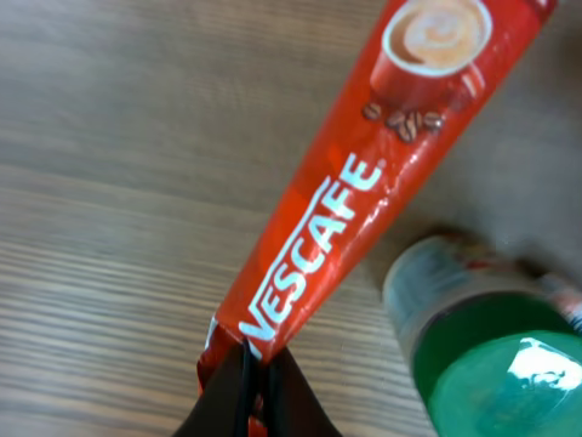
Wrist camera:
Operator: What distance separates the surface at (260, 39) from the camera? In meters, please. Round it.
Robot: 0.18 m
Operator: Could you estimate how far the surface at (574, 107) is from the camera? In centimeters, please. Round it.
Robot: 19 cm
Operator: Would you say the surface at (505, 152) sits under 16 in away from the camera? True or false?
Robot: true
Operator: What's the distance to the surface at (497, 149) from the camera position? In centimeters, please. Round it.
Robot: 20 cm
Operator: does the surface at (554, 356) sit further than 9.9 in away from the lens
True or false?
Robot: false
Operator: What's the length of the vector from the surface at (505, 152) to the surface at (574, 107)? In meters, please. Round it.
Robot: 0.03 m
